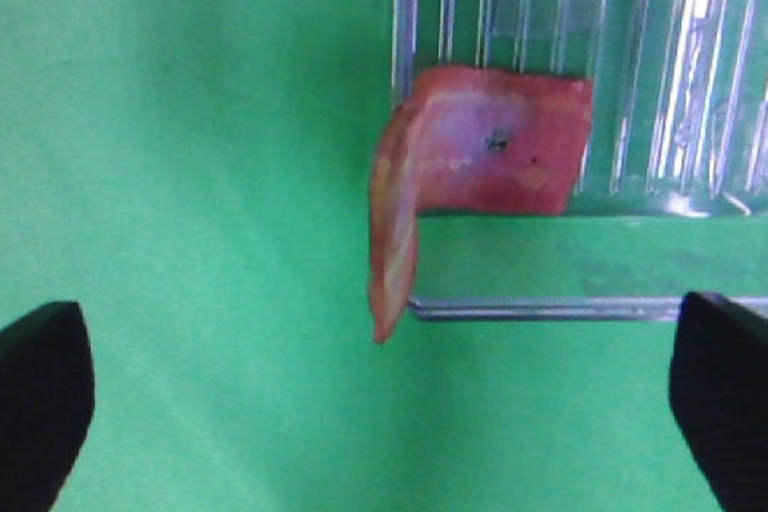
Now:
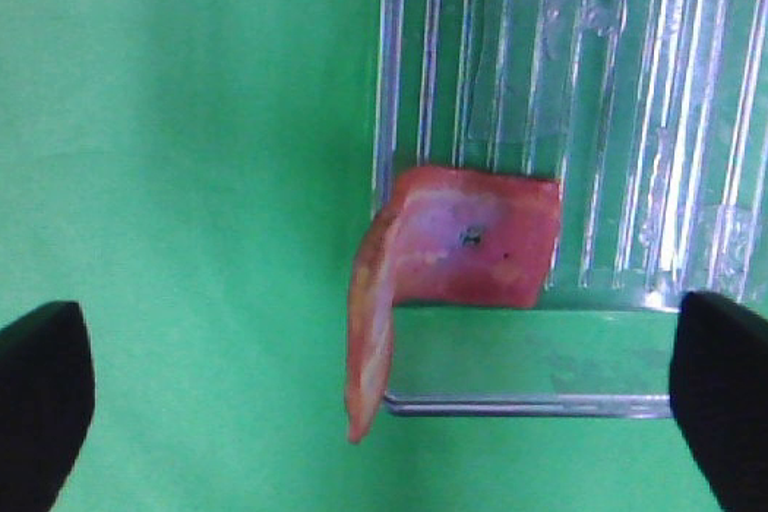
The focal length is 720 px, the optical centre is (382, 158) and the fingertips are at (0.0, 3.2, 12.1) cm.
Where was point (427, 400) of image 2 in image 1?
[454, 305]
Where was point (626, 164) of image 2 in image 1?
[664, 59]
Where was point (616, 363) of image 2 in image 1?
[650, 267]
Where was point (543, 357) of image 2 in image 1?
[573, 262]
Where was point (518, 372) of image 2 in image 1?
[547, 277]
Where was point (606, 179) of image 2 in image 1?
[641, 76]
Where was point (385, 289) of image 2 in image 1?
[407, 188]
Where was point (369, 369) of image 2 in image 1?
[393, 269]
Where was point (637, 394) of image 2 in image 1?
[672, 297]
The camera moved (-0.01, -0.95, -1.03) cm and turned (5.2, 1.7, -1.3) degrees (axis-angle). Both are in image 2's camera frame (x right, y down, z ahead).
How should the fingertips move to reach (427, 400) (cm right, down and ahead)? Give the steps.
Same point in image 1: (454, 305)
Lens distortion: small, but the parallax is too slight for a reliable depth
Depth: about 18.9 cm
Right of the camera = (x - centre x) * depth / focal length = (427 - 382) * 18.9 / 720 = 1.2 cm
Down from the camera = (y - centre y) * depth / focal length = (400 - 158) * 18.9 / 720 = 6.4 cm
Offset = (right, down, depth) - fingertips = (1.2, 6.4, 18.9) - (0.0, 3.2, 12.1) = (1.2, 3.2, 6.8) cm
If I closed now, would that point be between the fingertips? no
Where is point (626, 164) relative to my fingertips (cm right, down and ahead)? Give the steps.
Same point in image 1: (664, 59)
Lens distortion: small
Corrected for the turn = (664, 59) rotated by (-5.2, -1.7, 1.3) degrees = (639, 132)
Shift in y = 132 - 164 = -32 px
Pixels from centre = 132 - 158 = -26 px
Depth = (focal length * move down - pixels from centre * move ahead) / shift = (720 * (-0.95) - (-26) * (-1.03)) / (-32) = (-684 - 26.78) / (-32) = -710.78 / (-32) = 22.2 cm
Right of the camera = (x - centre x) * depth / focal length = (626 - 382) * 22.2 / 720 = 7.5 cm
Down from the camera = (y - centre y) * depth / focal length = (164 - 158) * 22.2 / 720 = 0.2 cm
Offset = (right, down, depth) - fingertips = (7.5, 0.2, 22.2) - (0.0, 3.2, 12.1) = (7.5, -3.0, 10.1) cm
If I closed now, would that point be between the fingertips? no
